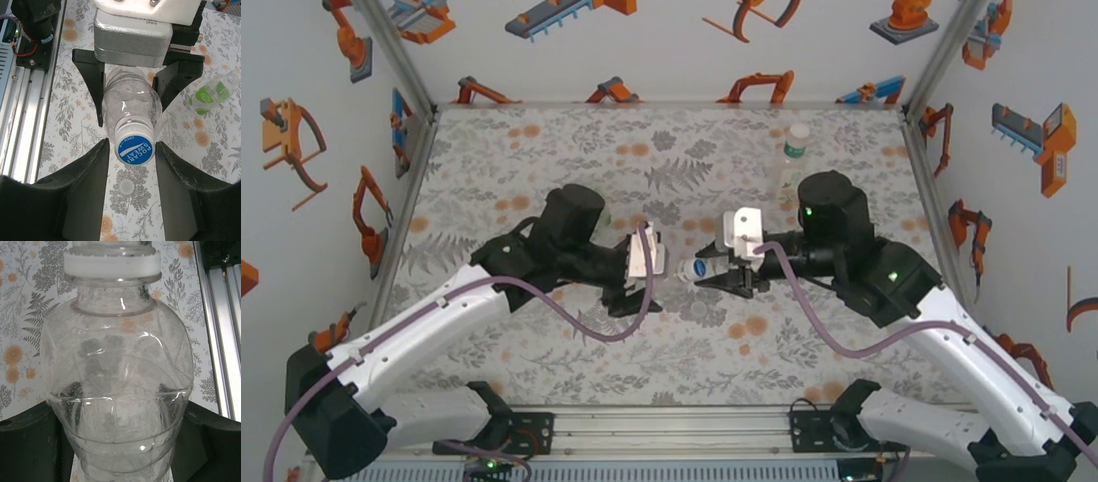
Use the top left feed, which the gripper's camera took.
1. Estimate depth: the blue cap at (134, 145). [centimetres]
14.1 centimetres
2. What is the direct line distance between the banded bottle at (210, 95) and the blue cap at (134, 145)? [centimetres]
36.1 centimetres
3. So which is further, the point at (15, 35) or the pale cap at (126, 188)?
the point at (15, 35)
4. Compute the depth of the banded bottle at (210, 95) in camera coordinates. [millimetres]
438 millimetres
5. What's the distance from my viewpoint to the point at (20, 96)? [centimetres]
45.4 centimetres
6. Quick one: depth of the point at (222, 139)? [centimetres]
52.2 centimetres
